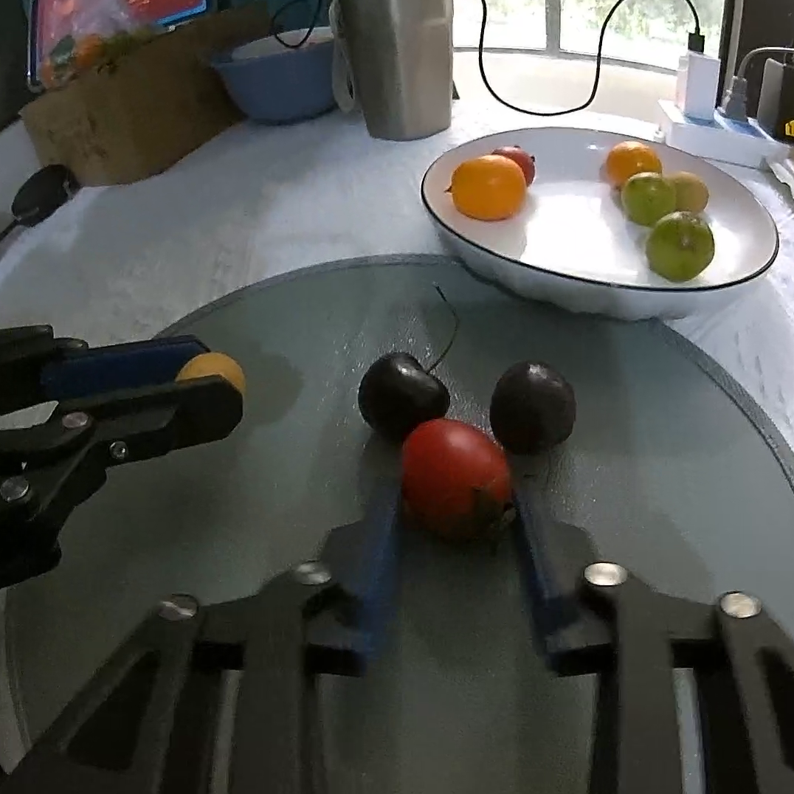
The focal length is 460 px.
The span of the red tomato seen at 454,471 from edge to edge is 2.7 cm.
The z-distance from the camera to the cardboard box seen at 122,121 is 27.9 cm.
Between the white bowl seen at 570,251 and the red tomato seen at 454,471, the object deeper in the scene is the white bowl.
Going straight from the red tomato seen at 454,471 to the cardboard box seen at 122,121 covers 42.0 cm.
